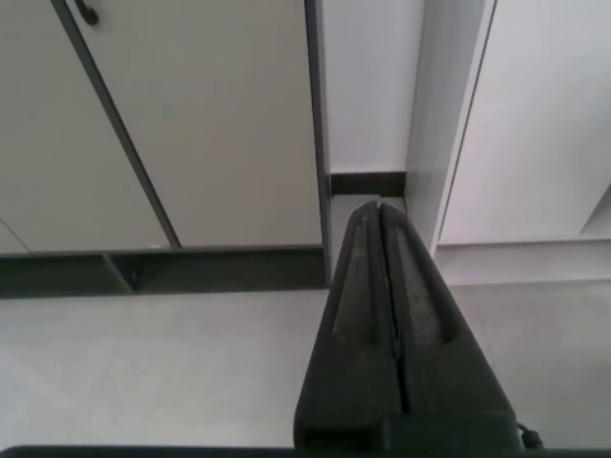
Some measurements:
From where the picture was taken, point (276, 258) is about 30.9 inches away.
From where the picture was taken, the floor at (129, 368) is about 27.3 inches away.
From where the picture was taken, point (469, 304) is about 28.5 inches away.
